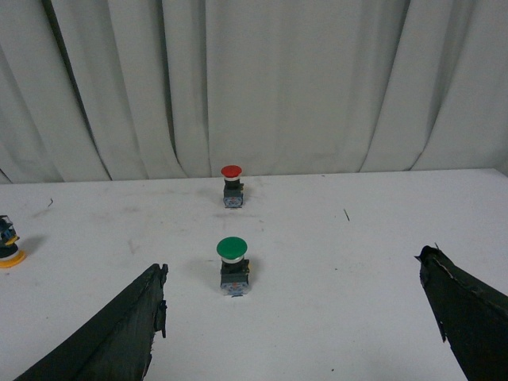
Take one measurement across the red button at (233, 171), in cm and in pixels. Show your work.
Actual size ~ 3.7 cm
Edges: (221, 171), (241, 171)
Apparent size = 241 - 221 = 20 px
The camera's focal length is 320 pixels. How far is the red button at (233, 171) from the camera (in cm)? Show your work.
Distance = focal length * actual size / apparent size = 320 * 3.7 / 20 = 59.2 cm
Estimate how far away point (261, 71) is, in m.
0.562
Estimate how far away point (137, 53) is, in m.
0.532
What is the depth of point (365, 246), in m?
0.499
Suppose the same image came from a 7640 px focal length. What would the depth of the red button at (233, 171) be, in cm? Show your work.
Distance = focal length * actual size / apparent size = 7640 * 3.7 / 20 = 1413.4 cm
